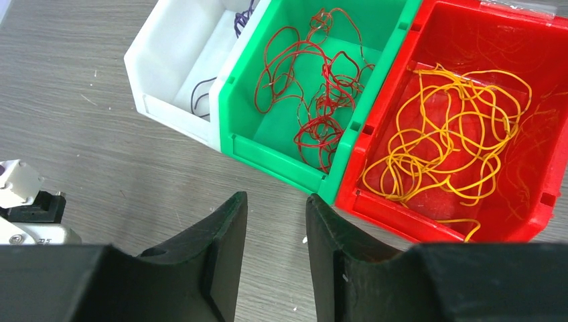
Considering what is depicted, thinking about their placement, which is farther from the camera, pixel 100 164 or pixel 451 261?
pixel 100 164

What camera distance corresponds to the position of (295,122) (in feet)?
0.998

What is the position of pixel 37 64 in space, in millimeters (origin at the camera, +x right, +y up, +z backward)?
(-371, 154, -439)

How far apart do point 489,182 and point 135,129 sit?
37.7cm

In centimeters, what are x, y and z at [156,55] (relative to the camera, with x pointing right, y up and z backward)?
(-13.0, 11.4, -30.2)

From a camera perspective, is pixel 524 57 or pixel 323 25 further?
pixel 323 25

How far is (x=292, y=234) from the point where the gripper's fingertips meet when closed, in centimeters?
14.0

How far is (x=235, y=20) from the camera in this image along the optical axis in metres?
0.349

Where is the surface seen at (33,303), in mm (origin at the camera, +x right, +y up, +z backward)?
(-26, -15, -30)

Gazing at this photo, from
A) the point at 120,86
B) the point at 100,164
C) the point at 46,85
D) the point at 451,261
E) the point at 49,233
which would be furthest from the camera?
the point at 46,85

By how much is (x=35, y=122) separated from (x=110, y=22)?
18.0cm

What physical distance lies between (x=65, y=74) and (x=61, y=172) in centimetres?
15.0

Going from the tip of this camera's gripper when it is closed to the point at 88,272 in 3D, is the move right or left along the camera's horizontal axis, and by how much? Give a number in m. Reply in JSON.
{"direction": "left", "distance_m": 0.019}

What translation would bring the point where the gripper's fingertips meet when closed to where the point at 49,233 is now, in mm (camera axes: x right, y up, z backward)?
(-144, -26, -33)

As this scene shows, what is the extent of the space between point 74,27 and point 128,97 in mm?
180

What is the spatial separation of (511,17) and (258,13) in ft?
0.636

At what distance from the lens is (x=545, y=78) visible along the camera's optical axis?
0.228 meters

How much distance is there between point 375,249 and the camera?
75mm

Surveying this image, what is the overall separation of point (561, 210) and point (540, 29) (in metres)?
0.143

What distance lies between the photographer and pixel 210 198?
12.24 inches

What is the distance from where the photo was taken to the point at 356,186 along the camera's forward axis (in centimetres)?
22.7

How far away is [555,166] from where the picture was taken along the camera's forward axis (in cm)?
17.4

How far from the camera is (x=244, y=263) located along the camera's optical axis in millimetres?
285

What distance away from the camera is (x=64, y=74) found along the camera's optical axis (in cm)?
41.8

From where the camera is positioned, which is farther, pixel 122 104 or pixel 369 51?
pixel 122 104

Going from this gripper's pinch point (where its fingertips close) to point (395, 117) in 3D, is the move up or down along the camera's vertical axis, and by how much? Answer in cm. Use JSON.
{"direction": "up", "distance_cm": 6.3}

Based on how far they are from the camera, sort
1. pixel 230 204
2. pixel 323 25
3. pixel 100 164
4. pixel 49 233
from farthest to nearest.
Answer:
1. pixel 100 164
2. pixel 323 25
3. pixel 49 233
4. pixel 230 204
